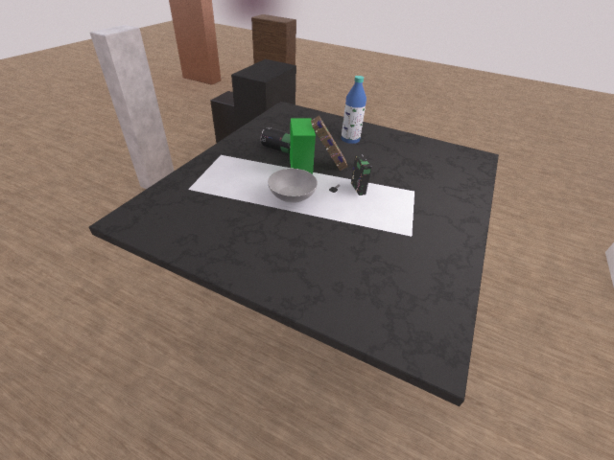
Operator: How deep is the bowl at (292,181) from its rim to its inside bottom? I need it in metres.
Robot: 0.04
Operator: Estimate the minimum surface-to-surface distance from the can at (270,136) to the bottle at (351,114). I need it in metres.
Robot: 0.18
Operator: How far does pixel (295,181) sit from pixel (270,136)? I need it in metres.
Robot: 0.23
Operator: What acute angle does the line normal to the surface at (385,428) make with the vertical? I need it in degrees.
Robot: 0
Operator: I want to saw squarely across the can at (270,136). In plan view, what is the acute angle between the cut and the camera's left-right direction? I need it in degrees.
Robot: 64
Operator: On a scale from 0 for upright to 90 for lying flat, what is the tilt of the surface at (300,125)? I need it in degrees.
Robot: 90
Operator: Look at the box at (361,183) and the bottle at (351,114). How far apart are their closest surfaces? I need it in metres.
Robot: 0.25
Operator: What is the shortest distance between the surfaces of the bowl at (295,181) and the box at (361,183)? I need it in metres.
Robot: 0.12
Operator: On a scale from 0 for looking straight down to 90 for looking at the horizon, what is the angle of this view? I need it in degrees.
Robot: 48
